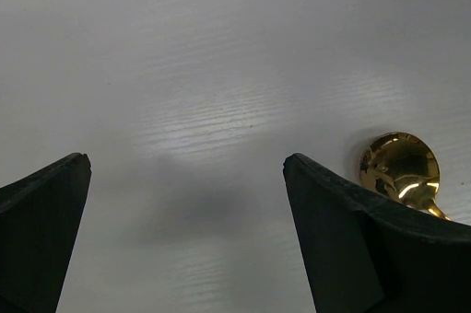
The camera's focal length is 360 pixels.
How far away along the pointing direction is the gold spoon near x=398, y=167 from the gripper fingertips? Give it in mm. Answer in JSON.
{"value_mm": 10}
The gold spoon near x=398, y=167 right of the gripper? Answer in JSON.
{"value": true}
